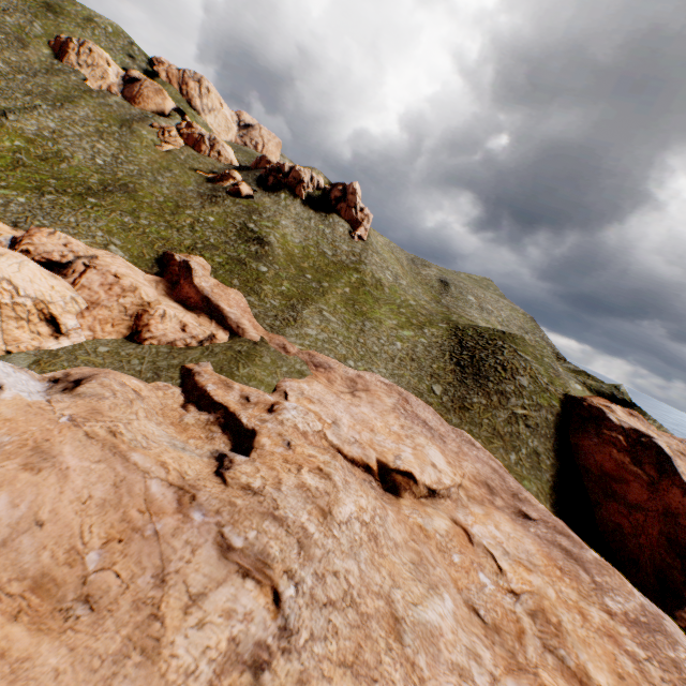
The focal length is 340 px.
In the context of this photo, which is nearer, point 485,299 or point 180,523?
point 180,523

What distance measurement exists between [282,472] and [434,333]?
35.6 meters

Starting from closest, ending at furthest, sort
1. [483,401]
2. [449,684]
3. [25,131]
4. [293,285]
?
[449,684] < [483,401] < [293,285] < [25,131]

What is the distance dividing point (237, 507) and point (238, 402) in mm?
10215

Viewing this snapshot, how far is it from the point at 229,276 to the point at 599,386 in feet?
192

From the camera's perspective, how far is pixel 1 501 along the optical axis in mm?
12156

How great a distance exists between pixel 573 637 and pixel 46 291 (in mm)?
39642

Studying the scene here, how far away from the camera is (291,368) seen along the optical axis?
3130 cm

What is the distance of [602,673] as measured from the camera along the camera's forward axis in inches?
614

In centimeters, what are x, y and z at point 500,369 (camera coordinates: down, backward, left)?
(313, -4091, -1873)

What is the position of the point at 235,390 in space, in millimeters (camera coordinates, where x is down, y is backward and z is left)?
(3470, -24953, 7837)

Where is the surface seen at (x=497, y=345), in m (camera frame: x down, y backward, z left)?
(0.35, -44.53, -20.11)

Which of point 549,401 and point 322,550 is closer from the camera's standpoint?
point 322,550

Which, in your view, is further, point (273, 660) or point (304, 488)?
point (304, 488)

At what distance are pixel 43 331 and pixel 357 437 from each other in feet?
82.1

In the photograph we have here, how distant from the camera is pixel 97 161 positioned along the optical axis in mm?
53844

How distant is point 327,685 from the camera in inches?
428

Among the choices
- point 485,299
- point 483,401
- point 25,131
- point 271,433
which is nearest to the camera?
point 271,433

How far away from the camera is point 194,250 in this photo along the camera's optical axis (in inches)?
1754

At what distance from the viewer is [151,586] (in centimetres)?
1166

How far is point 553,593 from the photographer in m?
18.9

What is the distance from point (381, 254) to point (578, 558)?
184ft

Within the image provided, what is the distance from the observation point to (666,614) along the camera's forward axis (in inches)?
981
